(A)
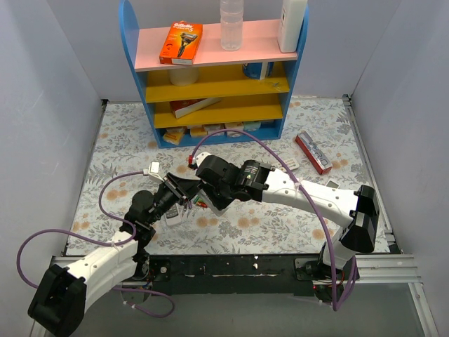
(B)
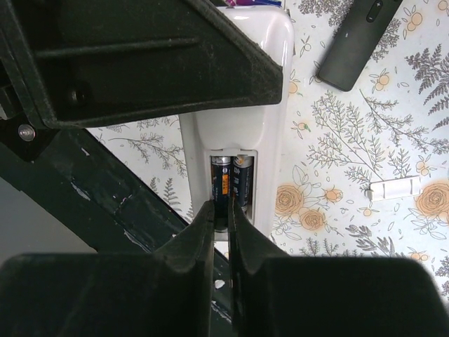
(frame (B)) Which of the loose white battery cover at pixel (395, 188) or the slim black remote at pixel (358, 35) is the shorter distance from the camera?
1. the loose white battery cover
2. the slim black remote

2

